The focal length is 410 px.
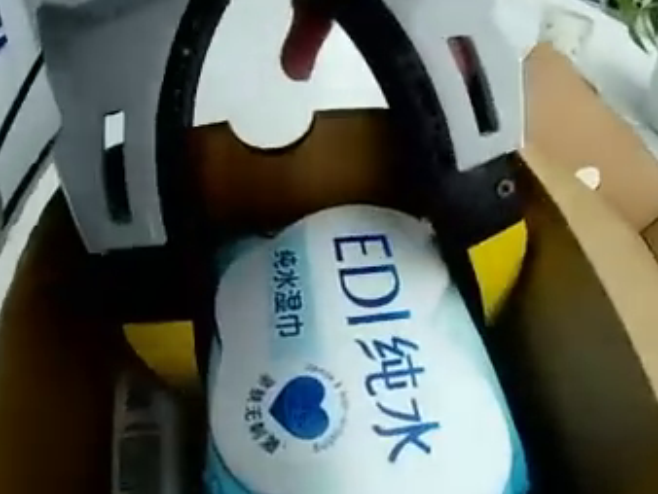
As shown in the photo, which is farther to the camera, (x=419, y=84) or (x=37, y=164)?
(x=37, y=164)

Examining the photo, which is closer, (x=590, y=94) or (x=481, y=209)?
(x=481, y=209)

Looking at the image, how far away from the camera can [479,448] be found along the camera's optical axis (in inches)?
3.35

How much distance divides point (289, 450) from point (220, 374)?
29 millimetres

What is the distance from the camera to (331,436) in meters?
0.087

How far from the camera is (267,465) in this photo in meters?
0.084

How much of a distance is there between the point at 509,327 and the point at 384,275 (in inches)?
1.96

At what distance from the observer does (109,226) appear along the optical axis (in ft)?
0.293

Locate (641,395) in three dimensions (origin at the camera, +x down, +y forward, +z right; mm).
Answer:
(32, 71, 74)

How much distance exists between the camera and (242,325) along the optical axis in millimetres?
110

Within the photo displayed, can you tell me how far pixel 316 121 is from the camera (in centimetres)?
13.4

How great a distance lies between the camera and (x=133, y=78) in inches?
2.93

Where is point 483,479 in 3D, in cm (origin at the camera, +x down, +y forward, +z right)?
(5.3, 7.9, 3.6)

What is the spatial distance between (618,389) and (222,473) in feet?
0.332

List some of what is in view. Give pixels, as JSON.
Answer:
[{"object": "open brown cardboard shoe box", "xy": [614, 308]}]

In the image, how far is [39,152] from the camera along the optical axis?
1755 millimetres

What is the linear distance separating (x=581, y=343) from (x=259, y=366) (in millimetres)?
87

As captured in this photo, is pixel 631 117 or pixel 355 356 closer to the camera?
pixel 355 356
